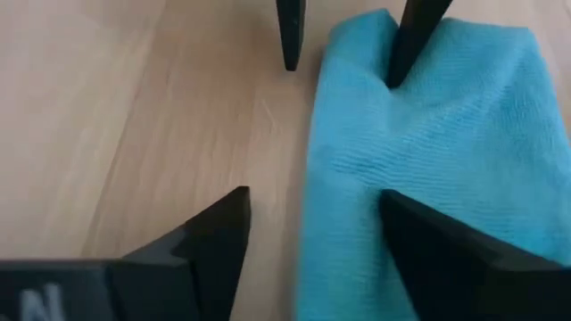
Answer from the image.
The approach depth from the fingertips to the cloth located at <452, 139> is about 0.024 meters.
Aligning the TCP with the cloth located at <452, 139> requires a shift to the right.
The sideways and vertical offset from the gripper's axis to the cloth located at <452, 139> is 0.062 meters right and 0.020 meters up.
